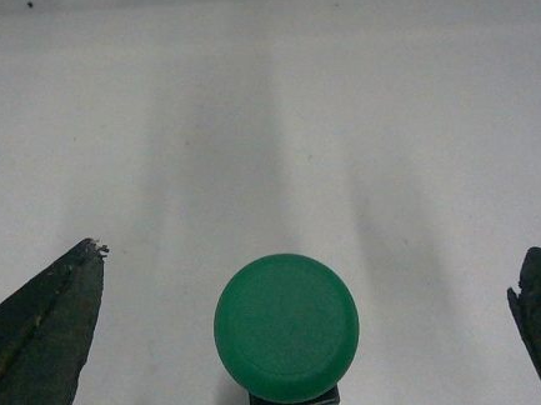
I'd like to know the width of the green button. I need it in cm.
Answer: 3.7
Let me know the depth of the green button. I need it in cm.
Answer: 12.8
